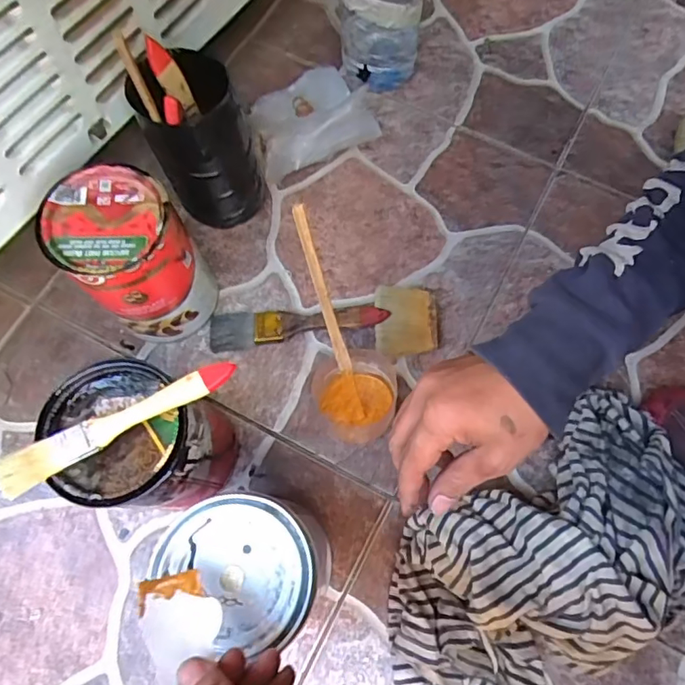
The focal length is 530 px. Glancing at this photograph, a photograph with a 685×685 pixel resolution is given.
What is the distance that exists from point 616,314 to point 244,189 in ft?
1.256

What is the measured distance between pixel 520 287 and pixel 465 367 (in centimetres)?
26.2

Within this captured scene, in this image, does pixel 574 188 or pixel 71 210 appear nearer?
pixel 71 210

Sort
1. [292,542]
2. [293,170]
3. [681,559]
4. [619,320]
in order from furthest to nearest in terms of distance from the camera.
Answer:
[293,170] > [681,559] > [292,542] > [619,320]

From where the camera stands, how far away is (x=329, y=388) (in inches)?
18.92

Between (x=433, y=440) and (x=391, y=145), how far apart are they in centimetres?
41.1

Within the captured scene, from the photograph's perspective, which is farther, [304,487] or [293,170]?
[293,170]

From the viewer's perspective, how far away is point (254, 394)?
51.6 cm

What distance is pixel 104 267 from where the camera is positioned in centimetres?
41.8

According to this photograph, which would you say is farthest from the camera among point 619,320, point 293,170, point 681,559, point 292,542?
point 293,170

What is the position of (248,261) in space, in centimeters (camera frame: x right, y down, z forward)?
(-9.6, -8.4, 56.6)

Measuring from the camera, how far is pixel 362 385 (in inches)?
18.84

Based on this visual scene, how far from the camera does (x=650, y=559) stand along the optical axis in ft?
1.277

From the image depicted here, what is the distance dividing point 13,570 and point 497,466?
1.419 ft

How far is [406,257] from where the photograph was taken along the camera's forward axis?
0.555m

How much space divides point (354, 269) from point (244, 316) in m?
0.122

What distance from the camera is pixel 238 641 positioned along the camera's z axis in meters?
0.325

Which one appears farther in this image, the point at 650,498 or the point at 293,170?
the point at 293,170

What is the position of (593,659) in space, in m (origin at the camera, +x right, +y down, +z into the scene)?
(0.187, 0.236, 0.379)

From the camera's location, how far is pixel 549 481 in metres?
0.475

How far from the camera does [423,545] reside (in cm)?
43.4

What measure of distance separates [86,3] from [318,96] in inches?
9.49

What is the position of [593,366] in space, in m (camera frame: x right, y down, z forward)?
(0.142, 0.014, 0.293)
